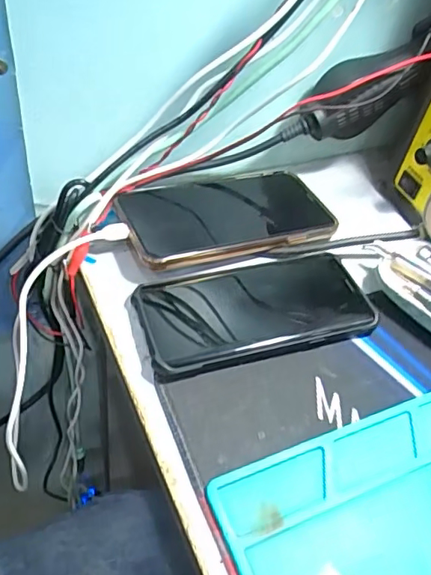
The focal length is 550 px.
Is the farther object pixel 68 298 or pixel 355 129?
pixel 355 129

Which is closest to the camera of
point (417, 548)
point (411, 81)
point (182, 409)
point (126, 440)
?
point (417, 548)

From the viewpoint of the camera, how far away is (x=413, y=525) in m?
0.281

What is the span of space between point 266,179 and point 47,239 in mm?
190

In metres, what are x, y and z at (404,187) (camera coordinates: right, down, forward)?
(0.157, -0.083, 0.452)

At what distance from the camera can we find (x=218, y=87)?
1.074ft

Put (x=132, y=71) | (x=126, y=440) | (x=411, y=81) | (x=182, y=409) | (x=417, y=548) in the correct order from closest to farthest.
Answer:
(x=417, y=548)
(x=182, y=409)
(x=132, y=71)
(x=411, y=81)
(x=126, y=440)

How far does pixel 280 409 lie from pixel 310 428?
1.9cm

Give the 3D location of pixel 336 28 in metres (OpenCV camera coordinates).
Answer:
(0.069, -0.149, 0.308)

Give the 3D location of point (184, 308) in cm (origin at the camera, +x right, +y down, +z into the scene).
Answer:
(-2.7, 1.8, 46.8)

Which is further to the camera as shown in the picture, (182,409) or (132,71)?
(132,71)

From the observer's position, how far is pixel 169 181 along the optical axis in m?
0.427

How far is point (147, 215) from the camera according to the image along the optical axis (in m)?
0.424

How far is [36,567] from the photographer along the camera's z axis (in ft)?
1.410

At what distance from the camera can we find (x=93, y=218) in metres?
0.367

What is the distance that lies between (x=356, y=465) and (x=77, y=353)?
0.813 ft

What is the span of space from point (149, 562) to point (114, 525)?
43 mm

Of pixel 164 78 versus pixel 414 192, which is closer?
pixel 164 78

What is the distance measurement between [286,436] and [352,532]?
56 millimetres

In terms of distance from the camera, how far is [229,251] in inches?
14.93

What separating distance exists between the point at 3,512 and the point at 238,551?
1.706 feet

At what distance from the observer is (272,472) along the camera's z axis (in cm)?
28.9

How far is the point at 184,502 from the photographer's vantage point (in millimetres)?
279
